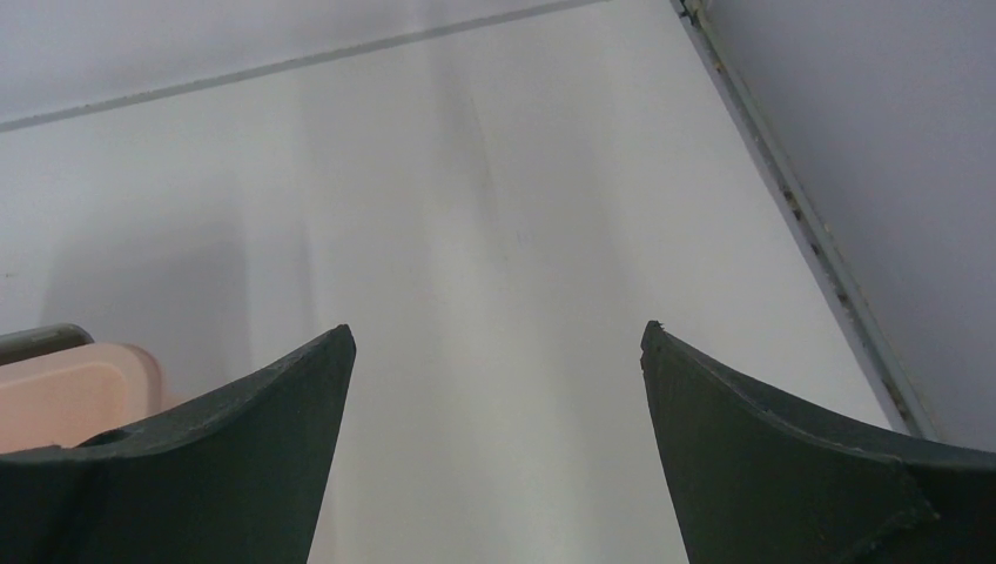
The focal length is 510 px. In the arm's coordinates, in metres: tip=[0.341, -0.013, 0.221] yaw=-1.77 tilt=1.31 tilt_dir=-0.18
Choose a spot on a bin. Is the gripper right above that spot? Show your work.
Bin: at (72, 388)
Where the gripper would land: (528, 433)
Error right in the image ≈ -0.220 m
Error up in the image ≈ 0.008 m
Image right, in the arm's axes = (cos(yaw), sin(yaw)) = (cos(-1.77), sin(-1.77)) = (-0.198, -0.980)
Image up, in the arm's axes = (-sin(yaw), cos(yaw)) = (0.980, -0.198)
Move = error right × image right + error up × image up = -0.220 × (-0.198, -0.980) + 0.008 × (0.980, -0.198) = (0.051, 0.214) m
Target = tip + move = (0.341, -0.013) + (0.051, 0.214) = (0.392, 0.201) m
Distance to move = √(0.051² + 0.214²) = 0.220 m
Lined up (within 0.02 m)? 0.220 ≥ 0.02, so no
